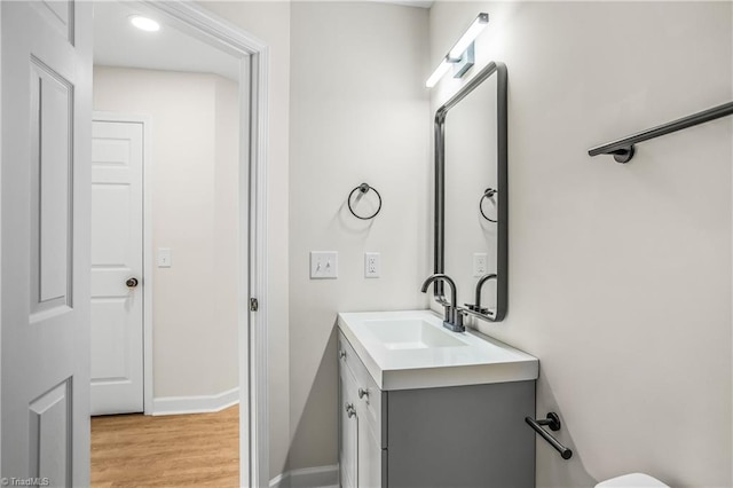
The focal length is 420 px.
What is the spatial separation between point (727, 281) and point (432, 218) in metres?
1.48

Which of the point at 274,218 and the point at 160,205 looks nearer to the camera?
the point at 274,218

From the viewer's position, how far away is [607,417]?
996mm

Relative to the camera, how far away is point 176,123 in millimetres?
3049

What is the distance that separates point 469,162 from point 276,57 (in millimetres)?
1016

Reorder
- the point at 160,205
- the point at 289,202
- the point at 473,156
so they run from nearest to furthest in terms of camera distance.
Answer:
the point at 473,156
the point at 289,202
the point at 160,205

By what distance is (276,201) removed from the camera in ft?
6.39

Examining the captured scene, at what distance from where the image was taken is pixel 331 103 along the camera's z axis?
6.79 feet

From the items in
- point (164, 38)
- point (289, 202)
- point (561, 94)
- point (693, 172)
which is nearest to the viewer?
point (693, 172)

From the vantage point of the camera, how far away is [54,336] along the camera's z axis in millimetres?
1037

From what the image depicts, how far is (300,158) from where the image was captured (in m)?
2.04

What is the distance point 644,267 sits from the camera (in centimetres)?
90

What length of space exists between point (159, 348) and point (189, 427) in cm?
62

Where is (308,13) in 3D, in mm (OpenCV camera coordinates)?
(-283, -1130, 2047)

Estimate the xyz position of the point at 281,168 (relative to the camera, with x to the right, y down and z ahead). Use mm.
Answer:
(-403, -354, 1975)

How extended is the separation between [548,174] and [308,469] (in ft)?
5.70

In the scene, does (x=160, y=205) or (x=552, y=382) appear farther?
(x=160, y=205)

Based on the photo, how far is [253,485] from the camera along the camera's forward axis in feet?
6.24

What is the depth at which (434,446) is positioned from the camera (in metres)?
1.21

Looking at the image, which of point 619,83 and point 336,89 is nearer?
point 619,83

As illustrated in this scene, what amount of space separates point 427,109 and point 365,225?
2.25ft

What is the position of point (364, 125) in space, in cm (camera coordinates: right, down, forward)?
(-1, -60, 210)

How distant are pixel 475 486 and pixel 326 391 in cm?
99
